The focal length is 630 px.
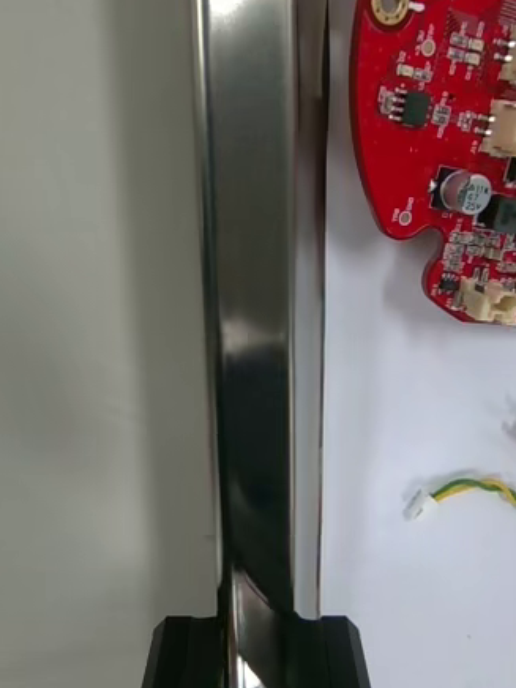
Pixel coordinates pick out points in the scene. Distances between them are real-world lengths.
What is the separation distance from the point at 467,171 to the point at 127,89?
0.058 meters

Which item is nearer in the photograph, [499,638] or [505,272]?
[505,272]

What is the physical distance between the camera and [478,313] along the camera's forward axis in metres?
0.114

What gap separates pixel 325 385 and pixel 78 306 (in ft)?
0.159

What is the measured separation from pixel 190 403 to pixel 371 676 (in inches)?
3.47

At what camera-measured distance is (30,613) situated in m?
0.124

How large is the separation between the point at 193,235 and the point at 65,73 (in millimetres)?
31

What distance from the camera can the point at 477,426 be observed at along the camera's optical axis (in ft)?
0.435

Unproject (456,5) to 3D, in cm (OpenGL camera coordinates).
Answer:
(3.1, 5.3, -9.6)

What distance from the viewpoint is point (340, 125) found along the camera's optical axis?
105 millimetres

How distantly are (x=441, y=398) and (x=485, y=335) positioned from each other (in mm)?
16

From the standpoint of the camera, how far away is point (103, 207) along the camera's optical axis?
3.94 inches

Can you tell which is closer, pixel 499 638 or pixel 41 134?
pixel 41 134

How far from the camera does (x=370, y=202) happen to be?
0.103 m

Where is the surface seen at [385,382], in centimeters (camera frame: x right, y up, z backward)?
(2.5, -0.8, -12.4)

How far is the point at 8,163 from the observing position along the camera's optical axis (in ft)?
0.310

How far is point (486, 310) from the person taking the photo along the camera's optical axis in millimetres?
114

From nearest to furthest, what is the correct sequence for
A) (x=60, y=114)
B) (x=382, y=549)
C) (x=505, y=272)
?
(x=60, y=114)
(x=505, y=272)
(x=382, y=549)

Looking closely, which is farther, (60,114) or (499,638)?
(499,638)

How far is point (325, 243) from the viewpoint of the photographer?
11.1 centimetres

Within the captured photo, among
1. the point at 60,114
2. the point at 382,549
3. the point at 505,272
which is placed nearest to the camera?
the point at 60,114

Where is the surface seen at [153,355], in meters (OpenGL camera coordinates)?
(-0.018, -0.002, -0.111)

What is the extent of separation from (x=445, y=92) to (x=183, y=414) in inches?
2.82
